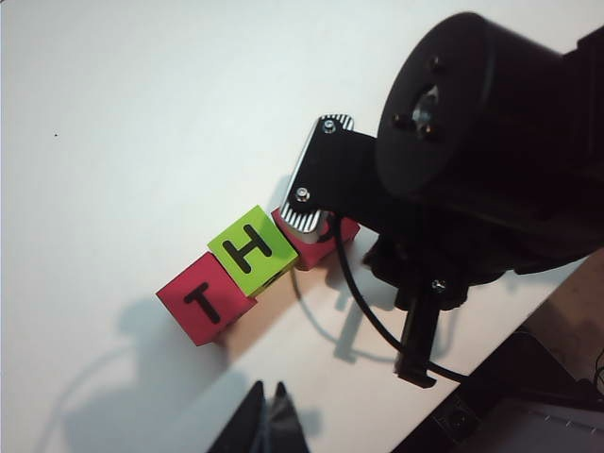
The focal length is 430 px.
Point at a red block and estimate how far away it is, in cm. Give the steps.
Position in the image: (202, 297)
Endpoints: (183, 271), (227, 324)
Size in the image = sqrt((227 - 183)^2 + (324 - 271)^2) = 69 px
Physical size: about 5.2 cm
Distance from the camera = focal length * physical size / size in the image = 430 * 5.2 / 69 = 32.4 cm
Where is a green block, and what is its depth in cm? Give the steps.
Position in the image: (250, 249)
Endpoints: (232, 225), (275, 279)
Size in the image = sqrt((275 - 232)^2 + (279 - 225)^2) = 69 px
Physical size: about 5.3 cm
Distance from the camera = focal length * physical size / size in the image = 430 * 5.3 / 69 = 33.0 cm
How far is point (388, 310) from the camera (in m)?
0.369
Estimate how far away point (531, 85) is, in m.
0.120
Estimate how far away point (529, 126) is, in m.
0.122
